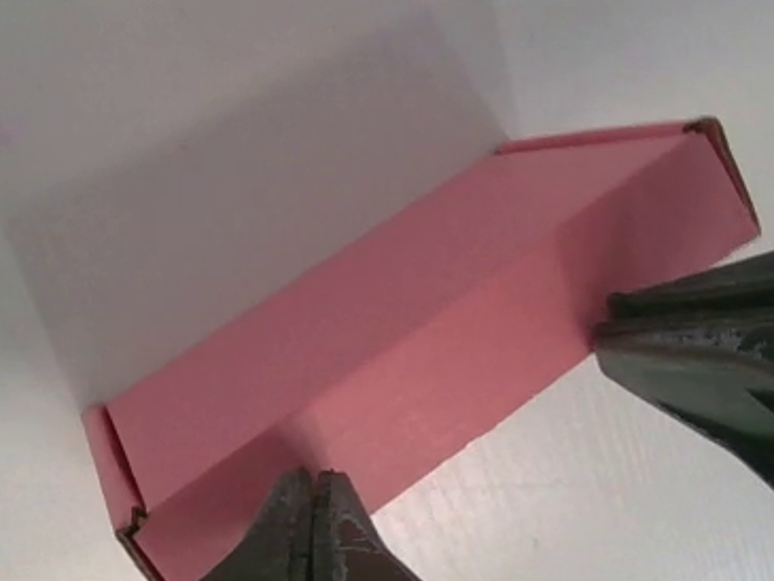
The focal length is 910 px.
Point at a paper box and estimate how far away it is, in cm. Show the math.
Pixel: (382, 359)
Edge pixels: (118, 532), (726, 144)
Size in pixels = sqrt((726 - 118)**2 + (532 - 144)**2) = 721 px
Physical size ~ 12.6 cm
Distance from the camera = focal length * physical size / size in pixels = 910 * 12.6 / 721 = 15.9 cm
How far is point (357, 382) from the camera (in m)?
0.15
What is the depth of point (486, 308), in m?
0.16
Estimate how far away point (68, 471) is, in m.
0.22
